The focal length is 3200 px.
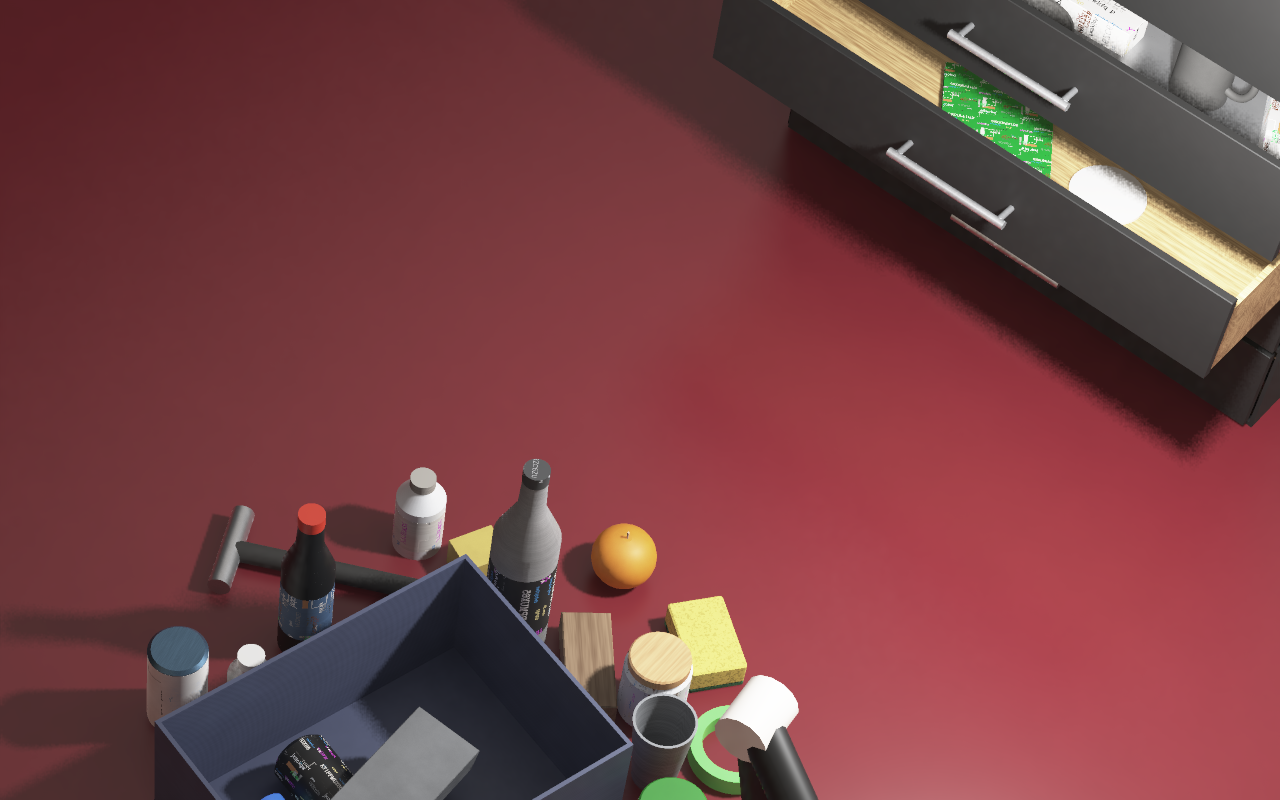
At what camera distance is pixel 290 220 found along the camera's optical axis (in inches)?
158.41

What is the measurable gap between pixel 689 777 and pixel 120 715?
0.631m

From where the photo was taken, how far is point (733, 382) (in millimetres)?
3938

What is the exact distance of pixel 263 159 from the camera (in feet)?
13.404

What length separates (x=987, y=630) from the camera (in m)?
3.738

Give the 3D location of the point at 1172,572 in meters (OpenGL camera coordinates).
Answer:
(0.636, -0.206, -3.827)

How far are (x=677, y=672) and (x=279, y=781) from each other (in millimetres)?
451

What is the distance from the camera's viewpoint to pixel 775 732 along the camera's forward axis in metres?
3.090

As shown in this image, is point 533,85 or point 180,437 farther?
point 533,85

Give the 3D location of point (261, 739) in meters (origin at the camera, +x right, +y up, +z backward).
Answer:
(-0.412, -0.369, -3.485)

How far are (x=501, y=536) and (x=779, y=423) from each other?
0.536 m

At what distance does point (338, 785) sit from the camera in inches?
134.47

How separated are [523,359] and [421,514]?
0.348 m

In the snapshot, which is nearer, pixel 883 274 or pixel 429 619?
pixel 429 619

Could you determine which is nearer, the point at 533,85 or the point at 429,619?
the point at 429,619

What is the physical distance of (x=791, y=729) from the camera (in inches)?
142.31

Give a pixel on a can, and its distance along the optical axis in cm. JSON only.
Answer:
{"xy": [175, 670], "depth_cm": 342.1}

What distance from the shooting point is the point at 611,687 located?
358.2 centimetres
